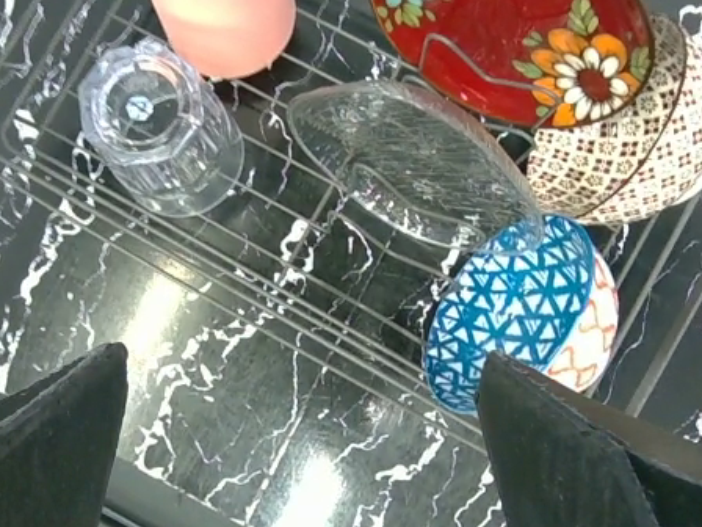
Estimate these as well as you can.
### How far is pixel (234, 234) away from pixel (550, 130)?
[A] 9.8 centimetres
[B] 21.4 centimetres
[B]

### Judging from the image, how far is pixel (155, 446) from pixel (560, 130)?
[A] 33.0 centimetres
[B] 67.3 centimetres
[A]

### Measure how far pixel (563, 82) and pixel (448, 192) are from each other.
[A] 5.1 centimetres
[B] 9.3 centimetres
[B]

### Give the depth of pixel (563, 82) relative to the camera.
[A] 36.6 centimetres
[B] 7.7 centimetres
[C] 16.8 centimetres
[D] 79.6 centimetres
[A]

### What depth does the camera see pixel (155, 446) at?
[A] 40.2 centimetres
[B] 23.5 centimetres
[A]

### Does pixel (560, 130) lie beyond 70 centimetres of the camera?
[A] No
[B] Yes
[A]

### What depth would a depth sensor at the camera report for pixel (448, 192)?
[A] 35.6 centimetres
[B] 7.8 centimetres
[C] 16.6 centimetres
[A]

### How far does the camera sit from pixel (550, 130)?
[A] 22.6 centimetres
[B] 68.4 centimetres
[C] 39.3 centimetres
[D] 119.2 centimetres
[C]

